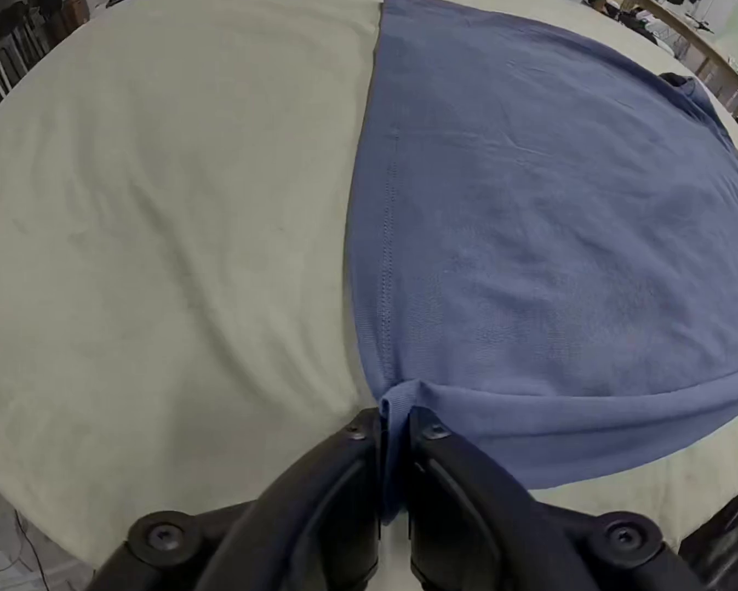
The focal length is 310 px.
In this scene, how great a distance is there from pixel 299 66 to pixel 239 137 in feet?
0.283

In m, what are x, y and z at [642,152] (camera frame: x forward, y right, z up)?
(0.204, 0.267, 0.137)

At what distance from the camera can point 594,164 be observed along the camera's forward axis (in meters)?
0.194

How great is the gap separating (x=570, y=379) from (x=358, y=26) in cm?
34.0

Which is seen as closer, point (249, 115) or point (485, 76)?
point (249, 115)

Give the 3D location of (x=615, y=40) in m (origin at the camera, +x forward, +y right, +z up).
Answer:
(0.359, 0.514, 0.533)

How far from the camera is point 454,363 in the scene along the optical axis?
0.146 metres

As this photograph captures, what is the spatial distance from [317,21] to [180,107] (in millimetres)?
176

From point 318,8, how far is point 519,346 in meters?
0.385

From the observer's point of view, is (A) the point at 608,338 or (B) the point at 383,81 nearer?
(A) the point at 608,338

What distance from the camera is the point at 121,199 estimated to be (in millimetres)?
137

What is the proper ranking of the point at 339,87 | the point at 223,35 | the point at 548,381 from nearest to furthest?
the point at 548,381
the point at 339,87
the point at 223,35

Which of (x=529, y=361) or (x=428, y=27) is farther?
(x=428, y=27)

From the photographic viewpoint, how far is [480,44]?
0.219 m

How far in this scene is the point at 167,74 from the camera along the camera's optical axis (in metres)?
0.186

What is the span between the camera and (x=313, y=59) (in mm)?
192

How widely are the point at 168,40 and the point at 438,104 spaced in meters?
0.314

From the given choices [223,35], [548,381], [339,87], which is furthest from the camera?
[223,35]

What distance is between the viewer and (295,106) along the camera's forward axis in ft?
0.552

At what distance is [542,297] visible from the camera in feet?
0.522

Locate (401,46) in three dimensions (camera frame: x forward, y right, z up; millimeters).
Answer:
(206, 24, 208)

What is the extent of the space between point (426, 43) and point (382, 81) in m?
0.086

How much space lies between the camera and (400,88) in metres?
0.184
